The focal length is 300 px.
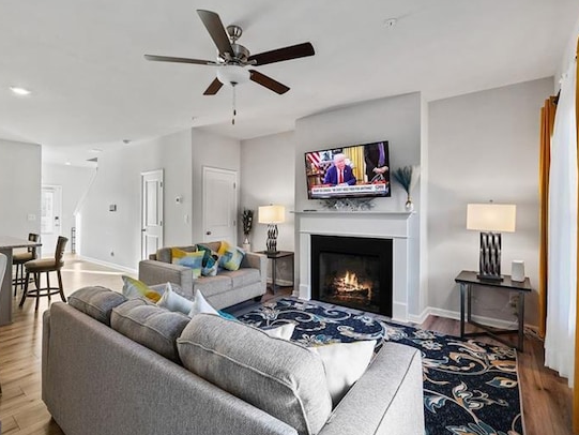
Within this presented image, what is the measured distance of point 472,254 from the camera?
12.2 ft

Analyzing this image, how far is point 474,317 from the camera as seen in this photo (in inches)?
146

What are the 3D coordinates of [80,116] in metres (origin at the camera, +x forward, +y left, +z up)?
(4.32, 3.07, 1.48)

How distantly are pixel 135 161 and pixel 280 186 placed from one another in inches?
129

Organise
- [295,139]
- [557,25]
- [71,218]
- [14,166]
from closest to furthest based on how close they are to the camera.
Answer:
[557,25], [295,139], [14,166], [71,218]

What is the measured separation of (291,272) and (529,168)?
11.6 ft

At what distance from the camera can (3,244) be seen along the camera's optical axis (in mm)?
3365

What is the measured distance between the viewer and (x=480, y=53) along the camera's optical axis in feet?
9.08

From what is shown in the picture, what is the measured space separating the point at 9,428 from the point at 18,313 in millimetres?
2648

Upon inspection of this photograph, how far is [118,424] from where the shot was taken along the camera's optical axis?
122cm

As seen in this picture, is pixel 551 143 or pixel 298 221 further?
pixel 298 221

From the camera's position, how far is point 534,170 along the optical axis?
11.2 ft

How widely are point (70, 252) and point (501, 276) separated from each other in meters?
10.6

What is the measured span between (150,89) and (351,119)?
2567mm

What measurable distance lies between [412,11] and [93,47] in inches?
101

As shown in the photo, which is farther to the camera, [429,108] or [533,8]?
[429,108]

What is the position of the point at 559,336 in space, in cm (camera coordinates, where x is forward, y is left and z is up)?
(242, -205, -91)

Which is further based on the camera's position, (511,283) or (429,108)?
(429,108)

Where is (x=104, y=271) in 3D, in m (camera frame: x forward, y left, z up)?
(6.36, 3.98, -1.16)

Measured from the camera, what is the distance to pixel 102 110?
163 inches

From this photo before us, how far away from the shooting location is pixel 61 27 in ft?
7.29

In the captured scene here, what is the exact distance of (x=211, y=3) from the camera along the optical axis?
2.00 metres

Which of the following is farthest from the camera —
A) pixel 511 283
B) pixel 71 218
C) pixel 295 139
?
pixel 71 218
